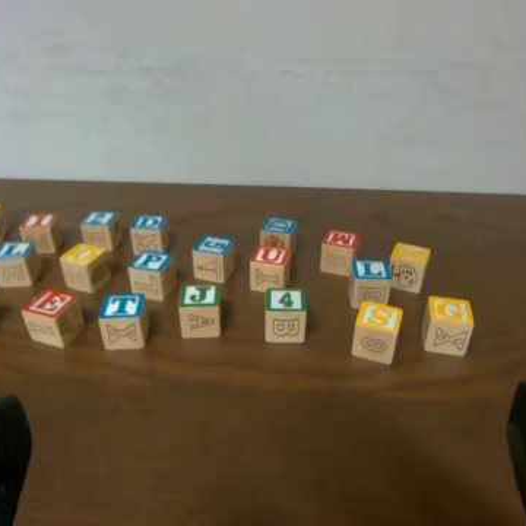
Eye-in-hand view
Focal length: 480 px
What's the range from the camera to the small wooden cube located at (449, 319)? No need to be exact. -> The small wooden cube located at (449, 319) sits 0.34 m from the camera.
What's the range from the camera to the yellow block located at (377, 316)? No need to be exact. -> The yellow block located at (377, 316) sits 0.34 m from the camera.
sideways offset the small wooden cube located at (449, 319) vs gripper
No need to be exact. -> The left/right gap between the gripper fingers and the small wooden cube located at (449, 319) measures 0.13 m right.
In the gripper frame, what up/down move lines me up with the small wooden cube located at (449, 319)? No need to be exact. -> The up/down offset of the small wooden cube located at (449, 319) from the tool axis, in the gripper frame, is 0.11 m down.
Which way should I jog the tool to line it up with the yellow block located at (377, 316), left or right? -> With the gripper as reference, the yellow block located at (377, 316) sits to the right.
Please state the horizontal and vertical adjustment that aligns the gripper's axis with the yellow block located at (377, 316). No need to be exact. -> The alignment correction needed for the yellow block located at (377, 316) in the end effector's frame is 0.08 m right and 0.11 m down.
